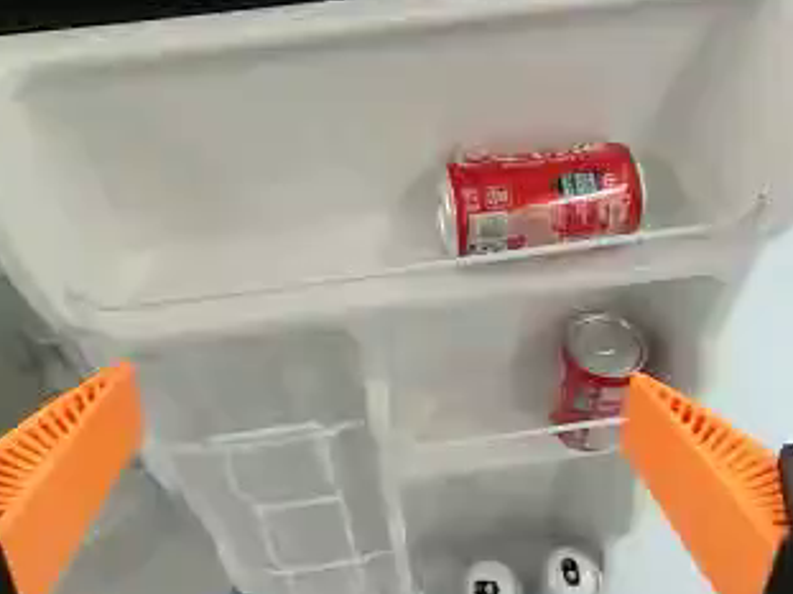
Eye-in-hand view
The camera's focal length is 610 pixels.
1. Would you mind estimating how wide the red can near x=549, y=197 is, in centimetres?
4.8cm
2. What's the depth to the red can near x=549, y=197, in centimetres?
31.0cm
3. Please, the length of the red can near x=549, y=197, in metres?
0.098m
